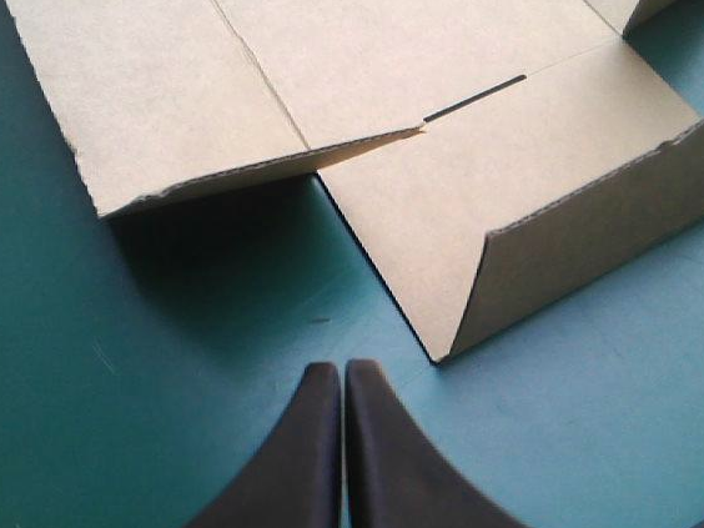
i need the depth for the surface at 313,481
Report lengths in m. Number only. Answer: 0.077
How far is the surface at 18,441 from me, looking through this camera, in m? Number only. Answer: 0.231
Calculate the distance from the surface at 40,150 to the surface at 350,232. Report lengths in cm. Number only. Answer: 15.0
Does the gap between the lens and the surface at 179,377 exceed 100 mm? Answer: yes
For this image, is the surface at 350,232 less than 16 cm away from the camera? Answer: no
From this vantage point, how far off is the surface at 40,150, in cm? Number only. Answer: 28.6
